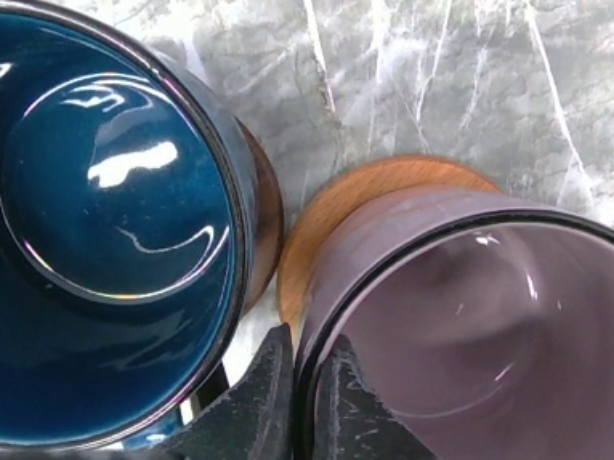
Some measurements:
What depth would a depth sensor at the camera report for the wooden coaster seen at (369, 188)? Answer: 206 millimetres
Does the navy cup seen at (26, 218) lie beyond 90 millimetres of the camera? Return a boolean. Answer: true
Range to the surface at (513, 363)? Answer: 187 millimetres
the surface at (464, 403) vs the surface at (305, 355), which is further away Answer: the surface at (464, 403)
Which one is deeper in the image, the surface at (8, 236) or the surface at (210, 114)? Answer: the surface at (8, 236)
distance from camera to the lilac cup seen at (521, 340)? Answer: 188 millimetres
